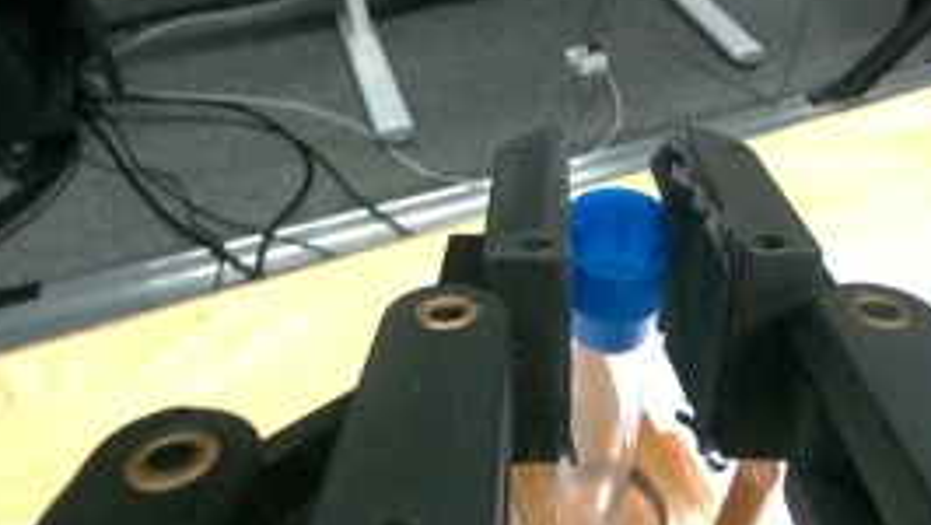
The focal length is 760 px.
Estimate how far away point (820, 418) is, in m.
0.070
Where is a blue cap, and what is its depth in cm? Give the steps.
Position in the image: (621, 229)
Edges: (621, 190), (621, 351)
Span in the image = 351 - 190 = 161 px
True span: about 2.0 cm
Depth = focal length * true span / span in the image = 760 * 2.0 / 161 = 9.4 cm
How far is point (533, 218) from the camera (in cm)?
8.2
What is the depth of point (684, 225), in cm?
8.9
